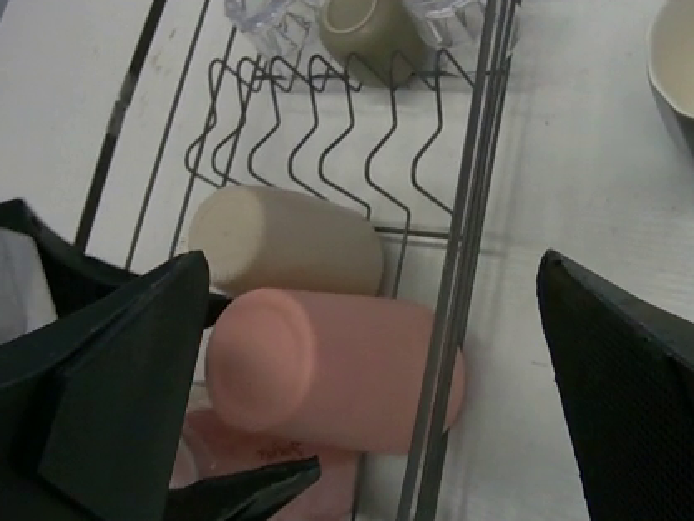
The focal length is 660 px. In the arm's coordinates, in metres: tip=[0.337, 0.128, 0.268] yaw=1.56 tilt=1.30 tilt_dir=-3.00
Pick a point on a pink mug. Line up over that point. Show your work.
Pink mug: at (213, 450)
Where the gripper would land: (593, 358)
Error right in the picture ≈ -0.152 m
Error up in the picture ≈ -0.047 m
Picture right, in the arm's axes = (cos(yaw), sin(yaw)) = (cos(1.56), sin(1.56)) = (0.011, 1.000)
Picture up, in the arm's axes = (-sin(yaw), cos(yaw)) = (-1.000, 0.011)
Move = error right × picture right + error up × picture up = -0.152 × (0.011, 1.000) + (-0.047) × (-1.000, 0.011) = (0.045, -0.153) m
Goal = tip + move = (0.337, 0.128) + (0.045, -0.153) = (0.382, -0.025) m
Distance to move = √(0.045² + (-0.153)²) = 0.159 m
Lined up before the move (within 0.02 m)? 0.159 ≥ 0.02, so no
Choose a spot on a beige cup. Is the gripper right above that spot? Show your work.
Beige cup: at (367, 29)
Where the gripper would land: (593, 358)
Error right in the picture ≈ -0.097 m
Error up in the picture ≈ 0.194 m
Picture right, in the arm's axes = (cos(yaw), sin(yaw)) = (cos(1.56), sin(1.56)) = (0.011, 1.000)
Picture up, in the arm's axes = (-sin(yaw), cos(yaw)) = (-1.000, 0.011)
Move = error right × picture right + error up × picture up = -0.097 × (0.011, 1.000) + 0.194 × (-1.000, 0.011) = (-0.195, -0.095) m
Goal = tip + move = (0.337, 0.128) + (-0.195, -0.095) = (0.142, 0.033) m
Distance to move = √((-0.195)² + (-0.095)²) = 0.217 m
Lined up (within 0.02 m)? 0.217 ≥ 0.02, so no
